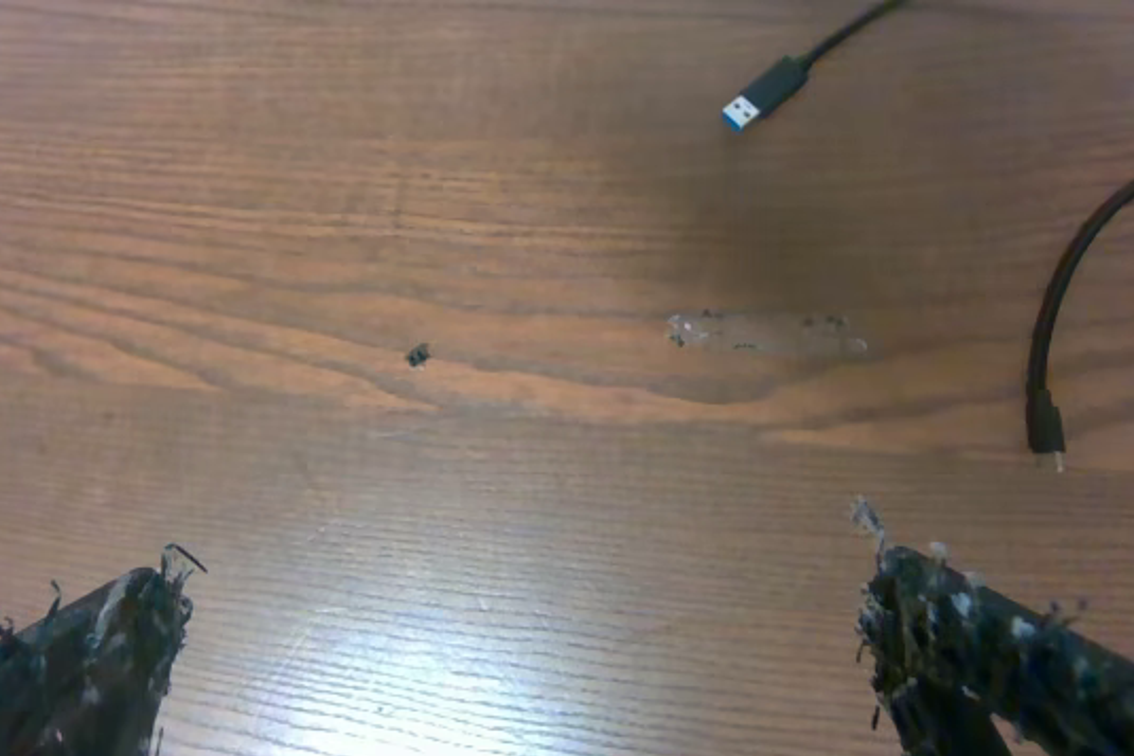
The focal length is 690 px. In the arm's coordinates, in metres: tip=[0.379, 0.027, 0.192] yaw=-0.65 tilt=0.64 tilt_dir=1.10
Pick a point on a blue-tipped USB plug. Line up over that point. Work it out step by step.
Blue-tipped USB plug: at (759, 100)
Where the gripper would land: (568, 554)
Error right in the picture ~ 0.086 m
Error up in the picture ~ 0.193 m
Picture right, in the arm's axes = (cos(yaw), sin(yaw)) = (cos(-0.65), sin(-0.65)) = (0.796, -0.605)
Picture up, in the arm's axes = (-sin(yaw), cos(yaw)) = (0.605, 0.796)
Move = error right * picture right + error up * picture up = 0.086 * (0.796, -0.605) + 0.193 * (0.605, 0.796) = (0.185, 0.102) m
New position = tip + move = (0.379, 0.027) + (0.185, 0.102) = (0.564, 0.129) m
Distance to move = sqrt(0.185**2 + 0.102**2) = 0.211 m
Already lined up (within 0.02 m)? 0.211 >= 0.02, so no
